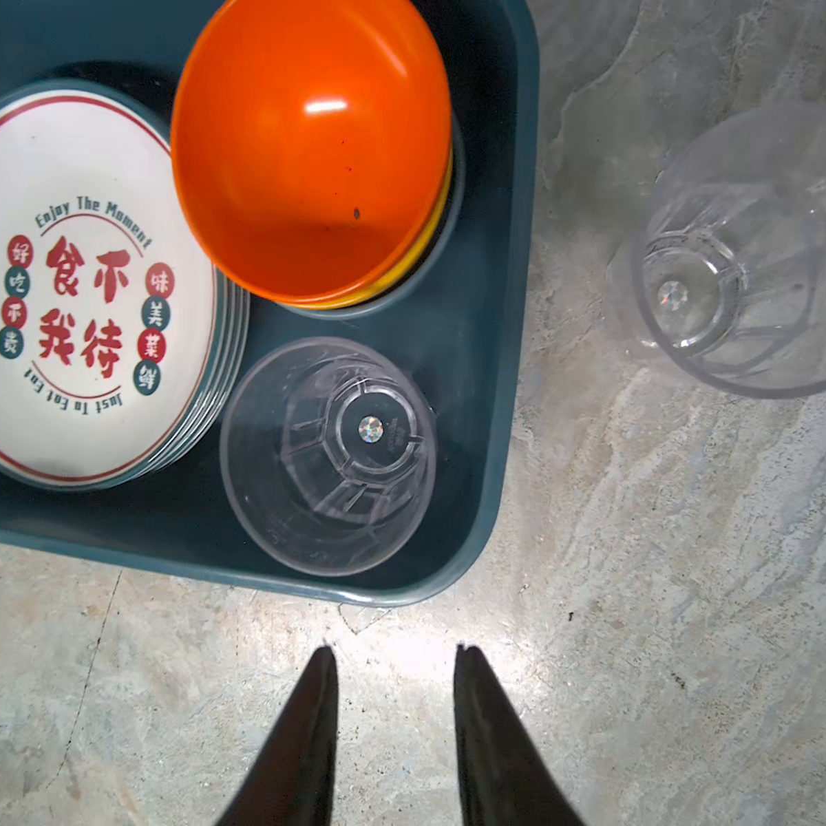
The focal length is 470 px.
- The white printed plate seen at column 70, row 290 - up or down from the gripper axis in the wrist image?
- Needs to go up.
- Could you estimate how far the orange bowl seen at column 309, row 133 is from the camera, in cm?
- About 19.9 centimeters.
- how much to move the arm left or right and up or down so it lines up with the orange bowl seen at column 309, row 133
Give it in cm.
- Translate 3.4 centimeters to the left and 9.6 centimeters up.
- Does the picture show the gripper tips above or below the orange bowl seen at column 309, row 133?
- In the picture, the gripper tips are below the orange bowl seen at column 309, row 133.
